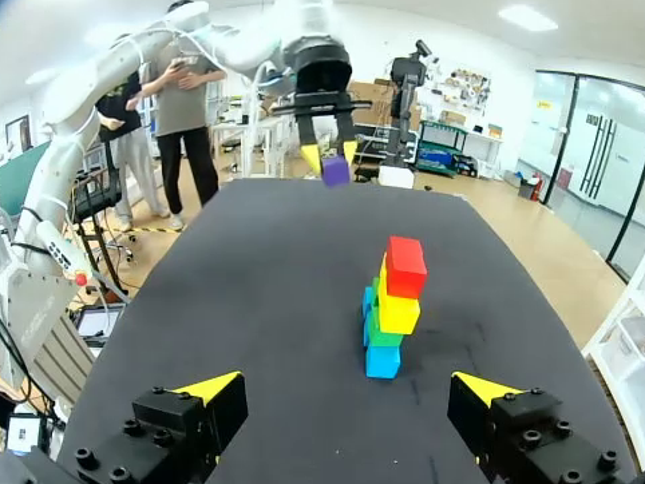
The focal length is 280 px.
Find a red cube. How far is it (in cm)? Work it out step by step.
Location: (404, 264)
Opposite edges: (387, 266), (426, 269)
Size in pixels = sqrt((426 - 387)^2 + (269 - 266)^2) = 39 px
True size ≈ 3.4 cm
Depth = focal length * true size / size in pixels = 280 * 3.4 / 39 = 24.4 cm
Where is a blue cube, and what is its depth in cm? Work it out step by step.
Location: (383, 360)
Opposite edges: (365, 363), (399, 363)
Size in pixels = 399 - 365 = 34 px
True size ≈ 3.4 cm
Depth = focal length * true size / size in pixels = 280 * 3.4 / 34 = 28.0 cm
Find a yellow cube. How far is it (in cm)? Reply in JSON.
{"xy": [398, 313], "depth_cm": 24.8}
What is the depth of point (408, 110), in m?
2.24
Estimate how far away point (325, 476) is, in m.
0.20
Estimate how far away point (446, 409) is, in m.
0.26
